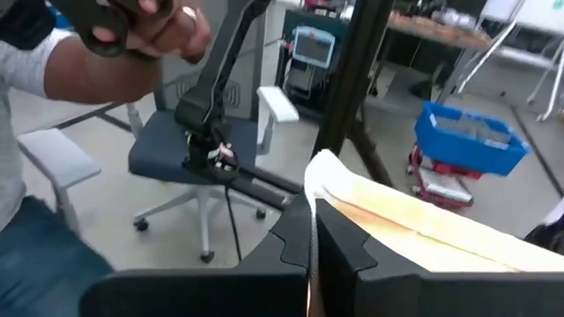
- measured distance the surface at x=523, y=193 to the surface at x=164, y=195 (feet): 8.2
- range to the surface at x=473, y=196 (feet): 6.4
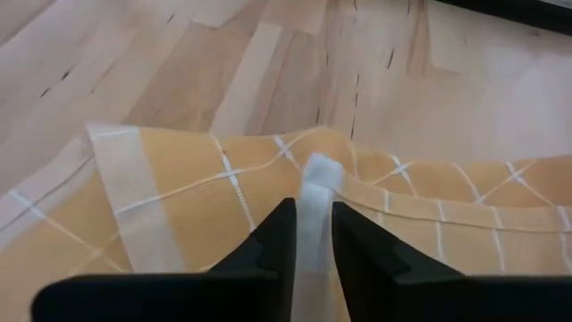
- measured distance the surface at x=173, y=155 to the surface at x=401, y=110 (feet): 0.5
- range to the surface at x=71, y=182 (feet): 0.4
